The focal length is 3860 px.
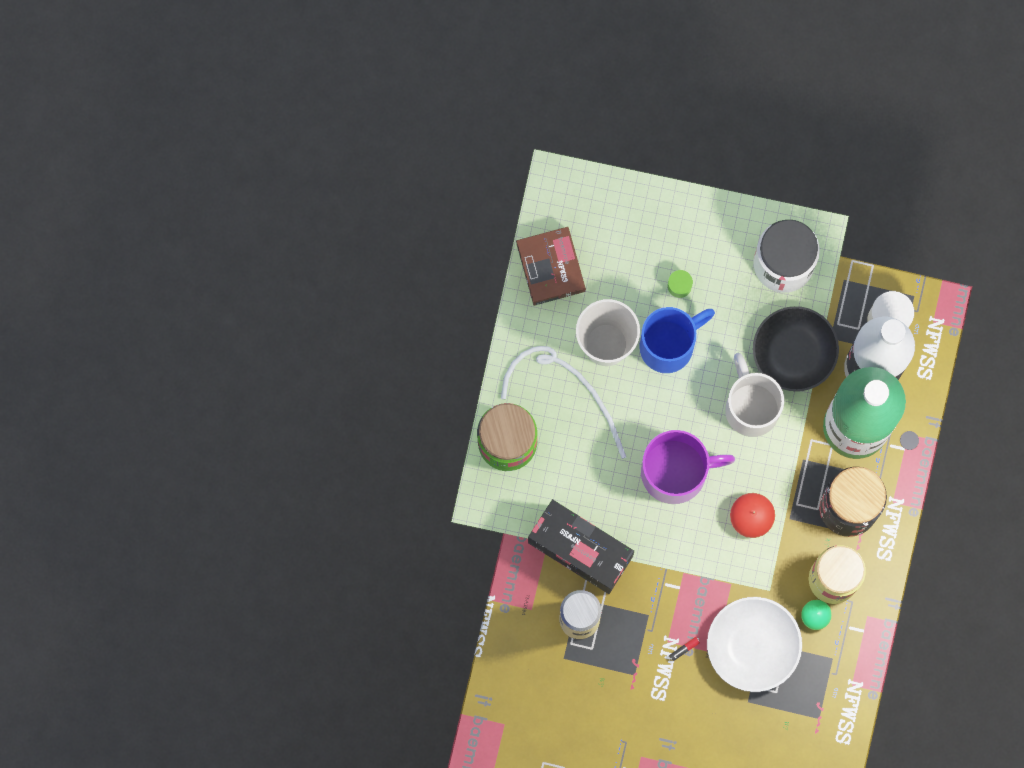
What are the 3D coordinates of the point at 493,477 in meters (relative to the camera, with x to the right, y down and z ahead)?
(-0.025, 0.124, 5.137)

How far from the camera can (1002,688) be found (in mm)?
5757

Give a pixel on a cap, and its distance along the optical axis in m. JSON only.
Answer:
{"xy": [680, 283], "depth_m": 5.143}

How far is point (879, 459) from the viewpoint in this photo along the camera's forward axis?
5.138m

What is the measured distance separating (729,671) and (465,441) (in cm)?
86.6

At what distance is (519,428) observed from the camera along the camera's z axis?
16.510ft

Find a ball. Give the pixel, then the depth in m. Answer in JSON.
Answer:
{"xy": [816, 614], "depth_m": 5.068}

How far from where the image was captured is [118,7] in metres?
5.919

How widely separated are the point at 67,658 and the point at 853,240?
4.400 feet

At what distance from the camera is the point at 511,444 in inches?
198.00

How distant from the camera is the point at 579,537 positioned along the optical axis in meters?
5.048

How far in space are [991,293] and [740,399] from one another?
832 millimetres

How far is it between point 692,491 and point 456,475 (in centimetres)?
83.2

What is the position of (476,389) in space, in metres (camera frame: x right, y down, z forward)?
(-0.054, 0.008, 5.829)

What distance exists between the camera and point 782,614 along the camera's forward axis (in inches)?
200.22

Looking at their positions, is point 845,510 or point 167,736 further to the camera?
point 167,736

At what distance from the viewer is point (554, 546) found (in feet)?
16.557

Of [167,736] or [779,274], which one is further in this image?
[167,736]
